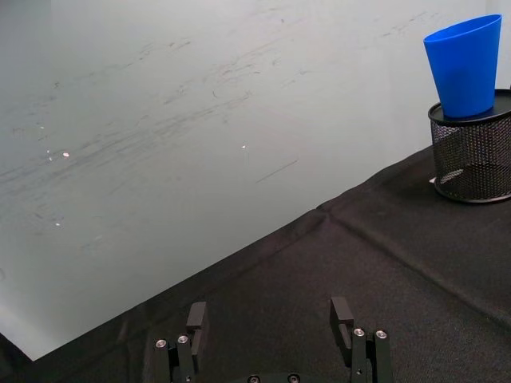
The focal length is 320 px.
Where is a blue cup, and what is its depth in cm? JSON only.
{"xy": [461, 51], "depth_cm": 28.3}
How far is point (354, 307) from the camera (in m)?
0.284
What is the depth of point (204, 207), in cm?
71.3
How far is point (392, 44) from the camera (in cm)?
75.6
